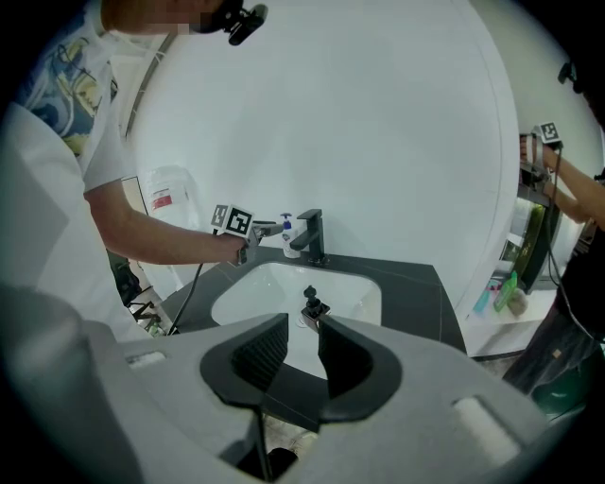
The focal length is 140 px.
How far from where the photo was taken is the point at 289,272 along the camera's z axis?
0.510 m

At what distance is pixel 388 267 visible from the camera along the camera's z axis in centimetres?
41.6

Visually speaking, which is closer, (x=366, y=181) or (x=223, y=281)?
(x=366, y=181)

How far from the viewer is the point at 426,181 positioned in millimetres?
310

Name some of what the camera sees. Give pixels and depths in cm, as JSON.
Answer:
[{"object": "bottle", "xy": [286, 236], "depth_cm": 50.1}]

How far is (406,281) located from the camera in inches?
13.59

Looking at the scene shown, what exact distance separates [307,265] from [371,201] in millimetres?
294

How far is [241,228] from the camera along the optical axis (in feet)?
1.045

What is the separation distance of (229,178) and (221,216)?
0.414 meters

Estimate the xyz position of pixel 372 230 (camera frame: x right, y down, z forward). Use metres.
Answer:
(0.224, -0.040, 0.435)

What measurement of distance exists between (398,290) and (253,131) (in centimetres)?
71.6

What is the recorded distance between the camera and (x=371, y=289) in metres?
0.376

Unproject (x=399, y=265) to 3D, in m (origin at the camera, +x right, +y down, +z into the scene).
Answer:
(0.312, 0.074, 0.413)

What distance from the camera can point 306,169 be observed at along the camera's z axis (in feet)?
1.459

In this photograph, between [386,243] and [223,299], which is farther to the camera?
[386,243]

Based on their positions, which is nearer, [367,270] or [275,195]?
[367,270]

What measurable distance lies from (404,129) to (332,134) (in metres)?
0.207

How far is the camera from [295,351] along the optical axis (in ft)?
1.191
